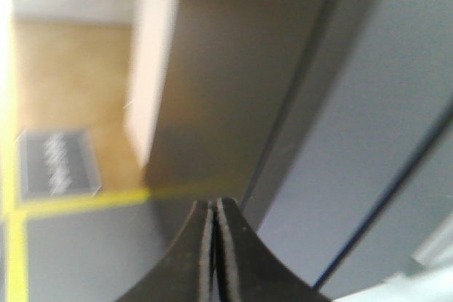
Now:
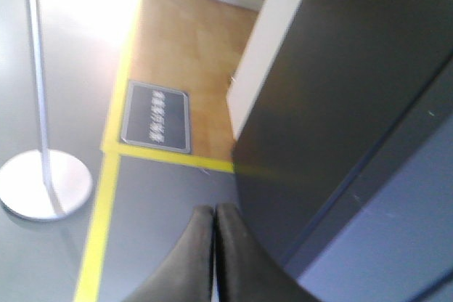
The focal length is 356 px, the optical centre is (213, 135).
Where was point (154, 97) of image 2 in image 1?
[50, 142]
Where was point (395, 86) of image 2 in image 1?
[257, 112]
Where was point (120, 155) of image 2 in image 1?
[24, 216]
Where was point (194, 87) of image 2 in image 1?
[90, 121]
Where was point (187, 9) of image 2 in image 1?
[65, 37]
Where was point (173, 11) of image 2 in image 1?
[50, 44]
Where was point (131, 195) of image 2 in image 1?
[45, 256]
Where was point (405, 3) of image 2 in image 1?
[249, 39]
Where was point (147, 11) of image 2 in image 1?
[21, 49]
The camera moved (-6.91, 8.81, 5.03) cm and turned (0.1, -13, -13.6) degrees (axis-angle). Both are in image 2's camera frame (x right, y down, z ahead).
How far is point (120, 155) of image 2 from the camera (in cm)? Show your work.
In image 1: (24, 216)
Lens distortion: small
Corrected for the turn = (24, 216) rotated by (-0.1, 13, 13.6) degrees = (105, 176)
Disparity in y = 176 - 155 = 21 px
Pixels from centre = 176 - 135 = 41 px
Depth = (focal length * move down - pixels from centre * move ahead) / disparity = (356 * 8.81 - 41 * 5.03) / 21 = (3136.36 - 206.23) / 21 = 2930.13 / 21 = 139.5 cm
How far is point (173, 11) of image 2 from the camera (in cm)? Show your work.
In image 1: (50, 44)
Lens distortion: small
Corrected for the turn = (50, 44) rotated by (-0.1, 13, 13.6) degrees = (163, 26)
Disparity in y = 26 - 11 = 15 px
Pixels from centre = 26 - 135 = -109 px
Depth = (focal length * move down - pixels from centre * move ahead) / disparity = (356 * 8.81 - (-109) * 5.03) / 15 = (3136.36 - (-548.27)) / 15 = 3684.63 / 15 = 245.6 cm
